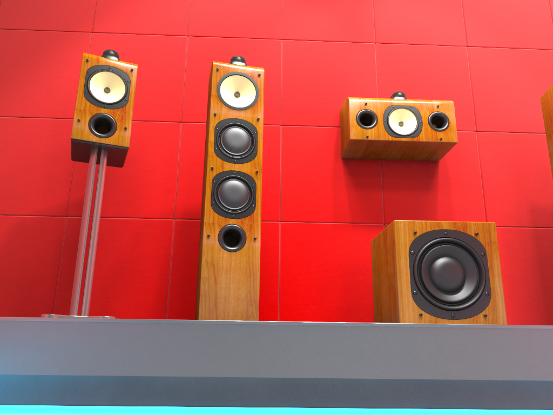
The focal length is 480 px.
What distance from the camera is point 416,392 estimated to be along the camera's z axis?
1530 mm

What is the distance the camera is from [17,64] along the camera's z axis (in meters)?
2.44

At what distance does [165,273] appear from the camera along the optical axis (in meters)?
2.18

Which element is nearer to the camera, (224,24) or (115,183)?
(115,183)

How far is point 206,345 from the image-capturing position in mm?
1350

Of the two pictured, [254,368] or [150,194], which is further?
[150,194]

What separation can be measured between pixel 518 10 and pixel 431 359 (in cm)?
220

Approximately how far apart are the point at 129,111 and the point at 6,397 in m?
1.05

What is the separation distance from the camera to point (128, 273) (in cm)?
218

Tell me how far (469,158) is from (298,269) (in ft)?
3.40

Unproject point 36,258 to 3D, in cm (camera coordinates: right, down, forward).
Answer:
(-109, 23, 218)

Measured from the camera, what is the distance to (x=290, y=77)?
2.49 m

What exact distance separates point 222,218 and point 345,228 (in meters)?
0.78

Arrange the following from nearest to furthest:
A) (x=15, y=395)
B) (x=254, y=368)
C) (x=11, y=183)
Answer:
(x=254, y=368) → (x=15, y=395) → (x=11, y=183)

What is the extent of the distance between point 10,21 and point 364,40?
187 centimetres

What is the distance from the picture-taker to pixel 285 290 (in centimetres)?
219

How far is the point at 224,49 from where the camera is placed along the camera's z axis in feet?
8.26

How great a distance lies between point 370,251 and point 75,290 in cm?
129

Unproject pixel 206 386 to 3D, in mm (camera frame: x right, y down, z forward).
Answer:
(-222, 564, 1508)

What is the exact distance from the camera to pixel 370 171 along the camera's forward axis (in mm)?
2364

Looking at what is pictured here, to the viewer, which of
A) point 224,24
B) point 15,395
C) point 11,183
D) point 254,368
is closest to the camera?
point 254,368

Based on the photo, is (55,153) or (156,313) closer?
(156,313)

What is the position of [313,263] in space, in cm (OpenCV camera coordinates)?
(17, 26, 223)
